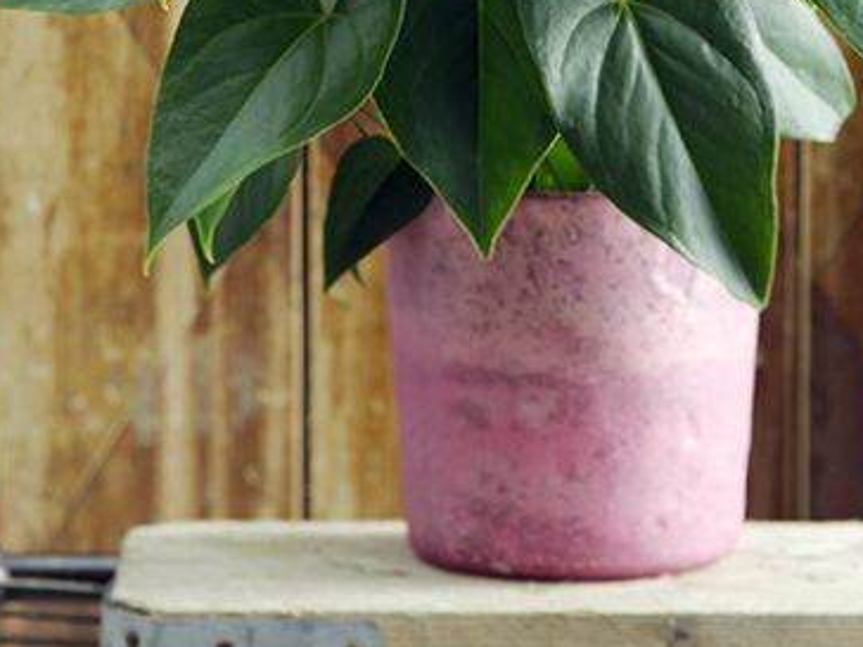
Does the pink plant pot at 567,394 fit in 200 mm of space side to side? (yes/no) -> Yes.
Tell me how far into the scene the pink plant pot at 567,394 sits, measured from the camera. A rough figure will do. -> 53 in.
